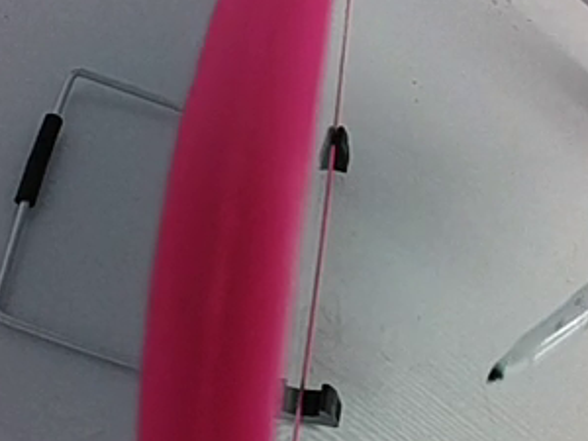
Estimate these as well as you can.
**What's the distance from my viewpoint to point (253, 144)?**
About 6.4 cm

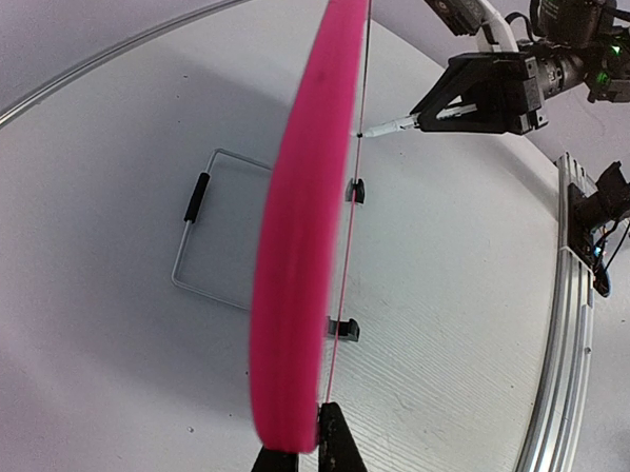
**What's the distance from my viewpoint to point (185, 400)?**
About 25.0 cm

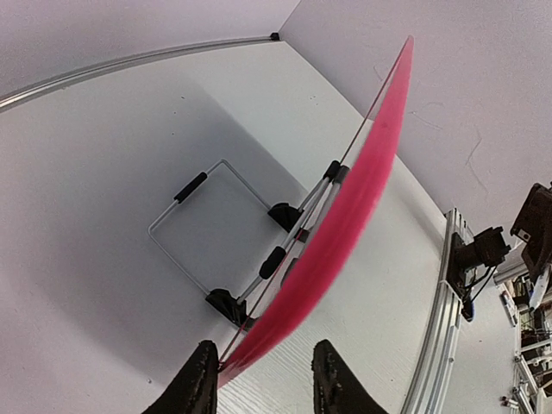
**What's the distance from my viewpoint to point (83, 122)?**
About 32.5 cm

